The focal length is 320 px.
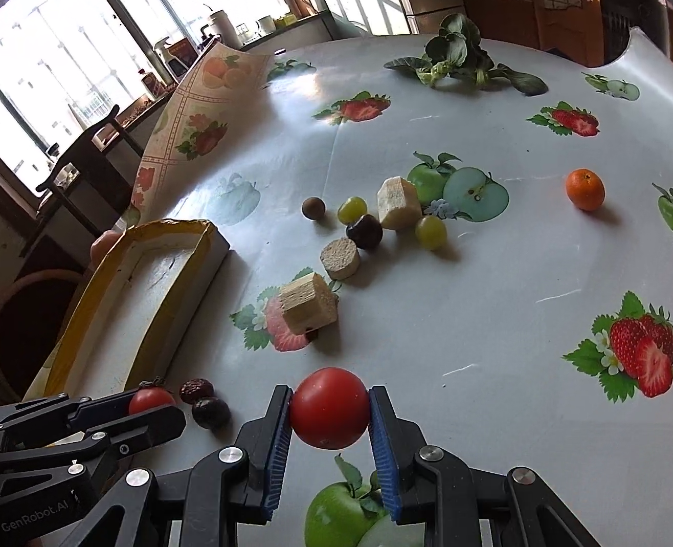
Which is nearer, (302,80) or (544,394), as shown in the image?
(544,394)

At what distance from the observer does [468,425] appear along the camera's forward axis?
5.68 inches

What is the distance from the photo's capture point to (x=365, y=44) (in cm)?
41.1

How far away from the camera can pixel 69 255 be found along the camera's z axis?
3.247ft

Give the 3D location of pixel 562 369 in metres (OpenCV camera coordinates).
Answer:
(0.130, 0.050, 0.141)

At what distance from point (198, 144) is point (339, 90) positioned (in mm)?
240

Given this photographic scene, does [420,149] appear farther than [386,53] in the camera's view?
No

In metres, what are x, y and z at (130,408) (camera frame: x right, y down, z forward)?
(-0.111, 0.069, 0.131)

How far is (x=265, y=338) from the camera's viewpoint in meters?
0.233

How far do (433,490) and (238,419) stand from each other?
168 mm

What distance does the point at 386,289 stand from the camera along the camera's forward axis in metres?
0.223

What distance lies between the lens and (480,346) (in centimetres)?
17.1

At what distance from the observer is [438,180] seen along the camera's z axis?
0.262m

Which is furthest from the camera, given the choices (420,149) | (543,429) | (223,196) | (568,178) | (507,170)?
(223,196)

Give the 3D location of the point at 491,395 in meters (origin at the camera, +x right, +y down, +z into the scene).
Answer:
(0.087, 0.065, 0.150)

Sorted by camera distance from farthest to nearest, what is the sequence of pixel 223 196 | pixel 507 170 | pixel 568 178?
pixel 223 196, pixel 507 170, pixel 568 178

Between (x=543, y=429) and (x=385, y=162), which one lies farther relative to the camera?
(x=385, y=162)

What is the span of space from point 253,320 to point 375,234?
11.9 centimetres

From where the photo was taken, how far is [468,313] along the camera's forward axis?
0.188 metres

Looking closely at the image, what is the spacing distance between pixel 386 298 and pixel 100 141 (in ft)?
4.670

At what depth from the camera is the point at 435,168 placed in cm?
27.0

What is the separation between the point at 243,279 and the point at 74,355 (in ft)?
0.856

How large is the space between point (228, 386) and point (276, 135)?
0.308 metres
